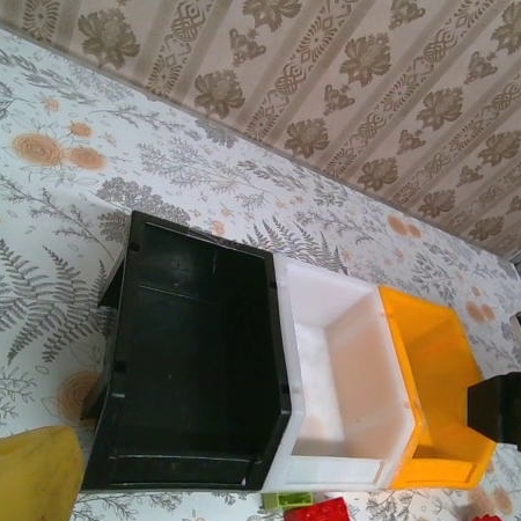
In camera coordinates, the white container at <350, 428> has a depth of 41.7 centimeters.
In this photo, of the black bin at <190, 402> and the orange bin at <424, 323>, the one closer to the camera is the black bin.
From one end to the other, the black bin at <190, 402> is roughly 18.2 centimeters.
The black bin at <190, 402> is approximately 12.0 centimeters in width.
